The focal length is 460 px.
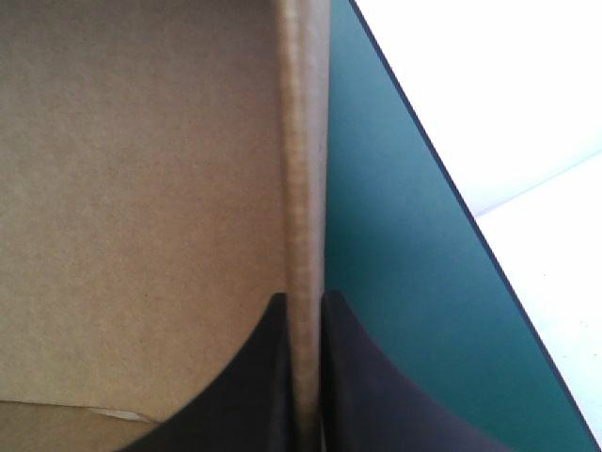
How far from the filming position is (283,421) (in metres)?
0.070

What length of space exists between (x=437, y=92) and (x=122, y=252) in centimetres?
20.1

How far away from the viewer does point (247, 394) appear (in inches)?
2.94

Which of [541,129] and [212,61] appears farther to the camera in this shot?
[541,129]

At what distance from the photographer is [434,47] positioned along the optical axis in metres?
0.275

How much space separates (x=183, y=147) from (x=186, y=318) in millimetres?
69

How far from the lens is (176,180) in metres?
0.178

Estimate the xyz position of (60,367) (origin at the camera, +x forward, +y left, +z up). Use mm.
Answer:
(198, 101, -69)

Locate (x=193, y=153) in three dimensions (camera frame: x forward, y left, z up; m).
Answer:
(0.174, 0.040, 0.019)

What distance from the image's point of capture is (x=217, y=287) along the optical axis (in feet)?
0.600

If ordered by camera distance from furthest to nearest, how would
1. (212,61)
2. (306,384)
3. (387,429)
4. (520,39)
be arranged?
1. (520,39)
2. (212,61)
3. (306,384)
4. (387,429)

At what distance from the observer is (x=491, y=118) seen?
0.285m

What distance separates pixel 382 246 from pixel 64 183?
12.8cm

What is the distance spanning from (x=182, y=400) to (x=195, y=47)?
0.459 feet

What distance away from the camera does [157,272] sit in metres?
0.187

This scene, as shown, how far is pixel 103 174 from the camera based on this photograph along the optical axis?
180 mm

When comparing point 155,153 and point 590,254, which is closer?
point 155,153

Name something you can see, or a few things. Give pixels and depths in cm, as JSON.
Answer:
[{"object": "box", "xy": [142, 188], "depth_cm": 18.0}]
